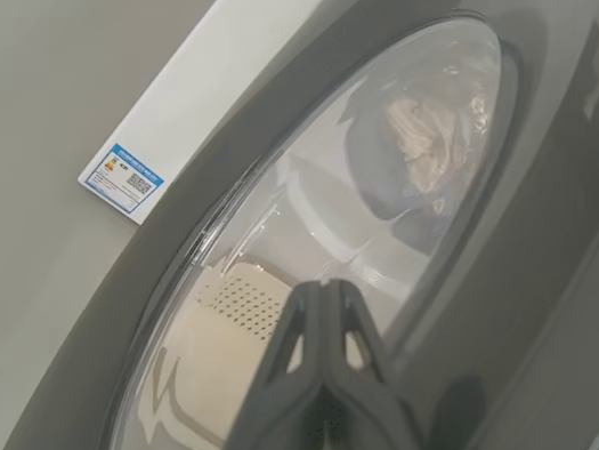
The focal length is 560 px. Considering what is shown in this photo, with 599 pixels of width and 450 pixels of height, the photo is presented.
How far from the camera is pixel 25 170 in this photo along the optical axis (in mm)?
681

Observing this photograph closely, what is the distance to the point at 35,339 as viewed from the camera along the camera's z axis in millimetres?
622

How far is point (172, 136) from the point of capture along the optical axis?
1.954 feet

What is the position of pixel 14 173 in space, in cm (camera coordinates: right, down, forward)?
(-33.3, -6.1, 67.2)

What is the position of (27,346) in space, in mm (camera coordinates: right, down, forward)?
(-286, 128, 615)

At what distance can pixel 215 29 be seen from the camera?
0.477 metres

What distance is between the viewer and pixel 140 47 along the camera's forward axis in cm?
83.0

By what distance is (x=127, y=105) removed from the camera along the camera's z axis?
2.557 feet

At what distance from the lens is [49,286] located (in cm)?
65.0

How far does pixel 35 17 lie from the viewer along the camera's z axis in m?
0.751

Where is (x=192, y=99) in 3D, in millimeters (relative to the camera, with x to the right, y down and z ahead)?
(-103, -121, 545)

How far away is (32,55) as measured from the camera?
73.3cm
